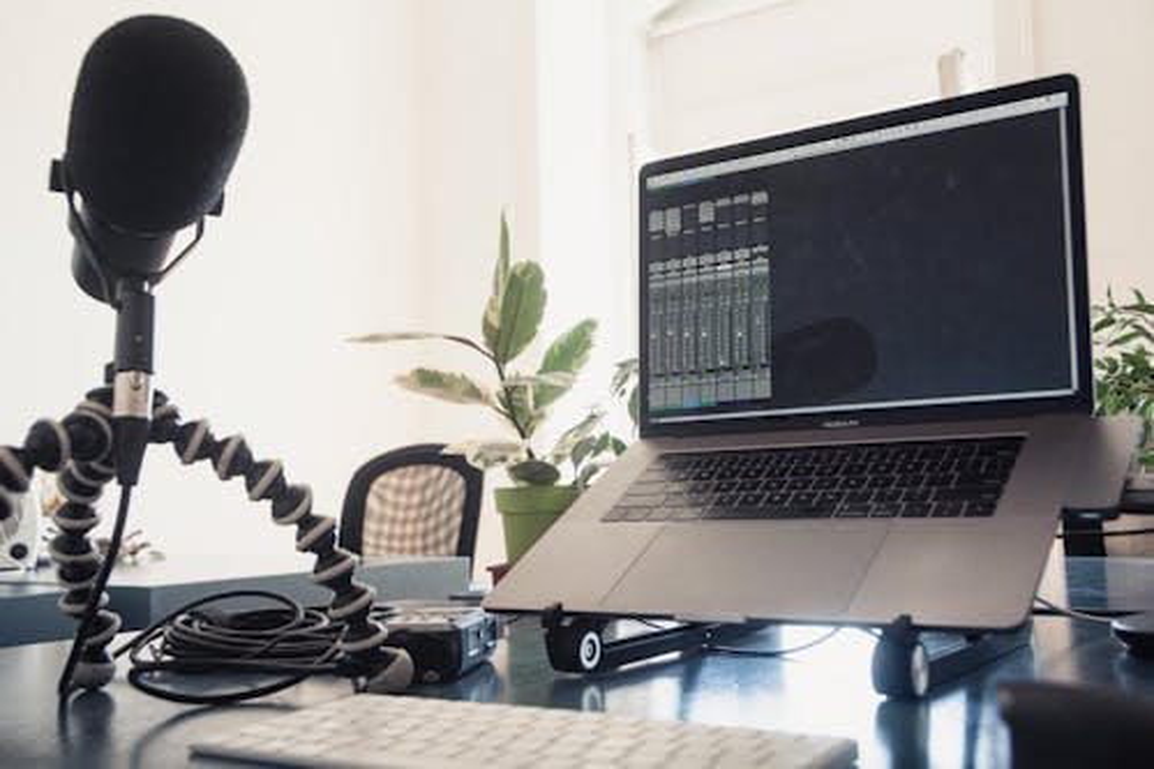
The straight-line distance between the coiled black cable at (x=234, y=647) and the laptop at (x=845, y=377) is 41 centimetres.
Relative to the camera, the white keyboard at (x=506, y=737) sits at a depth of 79 centimetres.
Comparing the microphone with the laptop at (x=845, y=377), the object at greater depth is the laptop.
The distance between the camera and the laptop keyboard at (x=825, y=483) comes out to 104 centimetres.
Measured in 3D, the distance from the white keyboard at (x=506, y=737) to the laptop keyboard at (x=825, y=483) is 32 centimetres.
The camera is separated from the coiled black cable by 102 centimetres.
